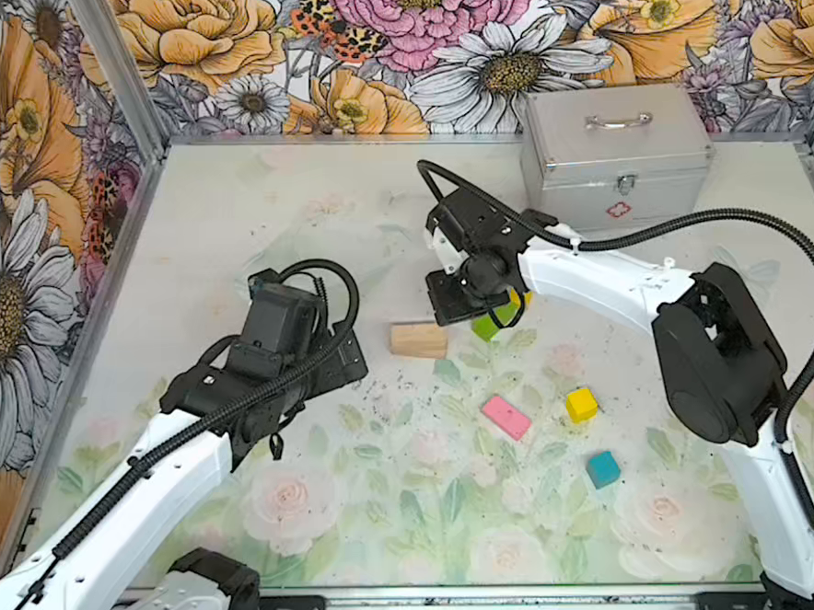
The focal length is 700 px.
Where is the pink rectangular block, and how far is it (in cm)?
(515, 423), 90.5 cm
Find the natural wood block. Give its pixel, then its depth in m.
(403, 339), 0.949 m
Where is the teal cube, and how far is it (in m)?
(601, 467), 0.876 m
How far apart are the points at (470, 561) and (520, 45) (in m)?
0.74
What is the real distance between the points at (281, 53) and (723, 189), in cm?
75.0
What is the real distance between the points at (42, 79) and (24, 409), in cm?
44.0
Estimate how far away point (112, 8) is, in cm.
106.9
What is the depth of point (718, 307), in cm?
62.6
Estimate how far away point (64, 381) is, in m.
1.00
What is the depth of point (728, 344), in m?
0.61
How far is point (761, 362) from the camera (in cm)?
59.4
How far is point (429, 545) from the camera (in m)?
0.81
